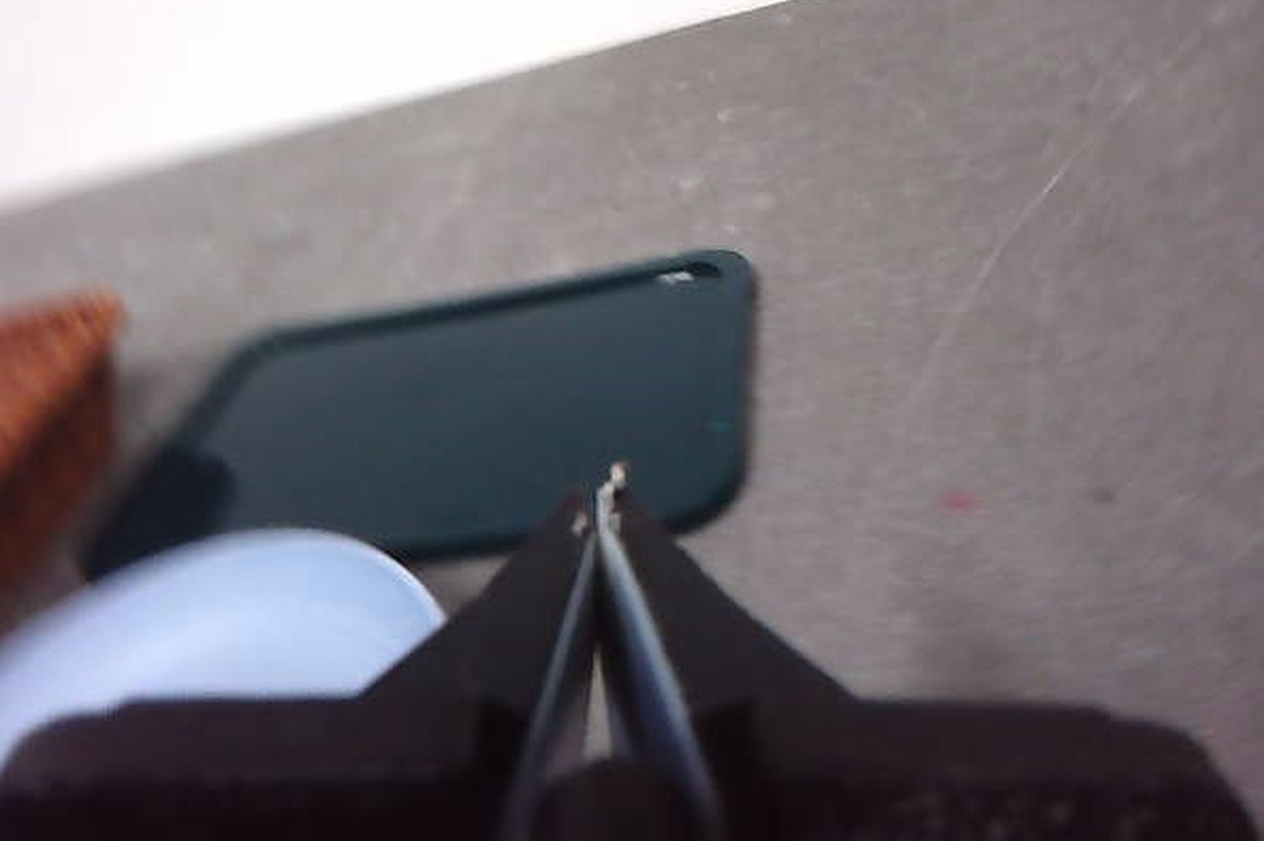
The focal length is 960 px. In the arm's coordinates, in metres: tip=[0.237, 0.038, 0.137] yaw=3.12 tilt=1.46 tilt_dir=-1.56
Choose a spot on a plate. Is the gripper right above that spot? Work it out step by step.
Plate: at (178, 671)
Where the gripper would land: below the image
Gap right in the image ~ -0.177 m
Gap up in the image ~ 0.131 m
Image right, in the arm's axes = (cos(yaw), sin(yaw)) = (cos(3.12), sin(3.12)) = (-1.000, 0.022)
Image up, in the arm's axes = (-sin(yaw), cos(yaw)) = (-0.022, -1.000)
Move = gap right * image right + gap up * image up = -0.177 * (-1.000, 0.022) + 0.131 * (-0.022, -1.000) = (0.174, -0.135) m
New position = tip + move = (0.237, 0.038) + (0.174, -0.135) = (0.411, -0.097) m
Distance to move = sqrt(0.174**2 + (-0.135)**2) = 0.220 m
Lined up (within 0.02 m)? 0.220 >= 0.02, so no
